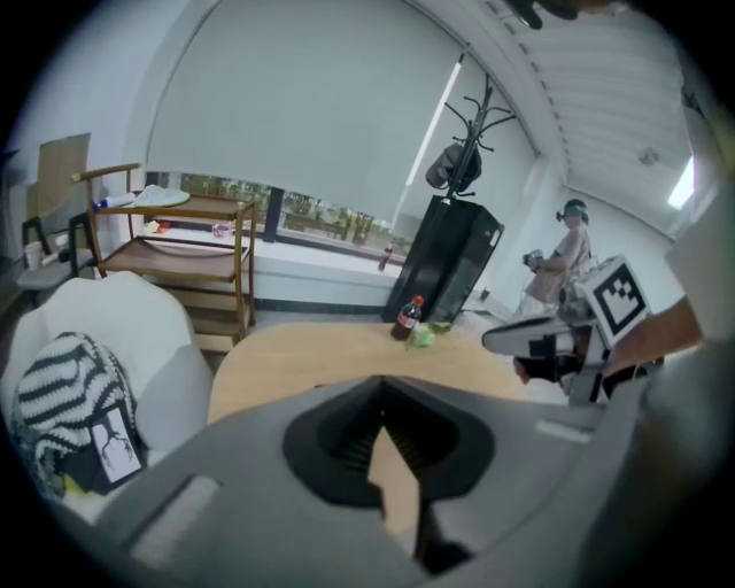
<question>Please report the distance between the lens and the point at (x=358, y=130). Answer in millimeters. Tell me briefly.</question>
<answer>The distance from the camera to the point at (x=358, y=130) is 794 millimeters.</answer>
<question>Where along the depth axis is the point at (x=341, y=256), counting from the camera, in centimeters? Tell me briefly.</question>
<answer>The z-distance from the camera to the point at (x=341, y=256) is 123.6 centimeters.</answer>
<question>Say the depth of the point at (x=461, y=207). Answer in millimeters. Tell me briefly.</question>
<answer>In camera coordinates, the point at (x=461, y=207) has a depth of 833 millimeters.</answer>
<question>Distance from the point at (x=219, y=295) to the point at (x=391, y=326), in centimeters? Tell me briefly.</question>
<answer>The distance separating the point at (x=391, y=326) and the point at (x=219, y=295) is roughly 87.6 centimeters.</answer>
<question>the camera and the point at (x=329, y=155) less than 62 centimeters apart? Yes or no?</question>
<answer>no</answer>
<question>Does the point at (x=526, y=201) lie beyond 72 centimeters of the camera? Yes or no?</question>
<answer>yes</answer>
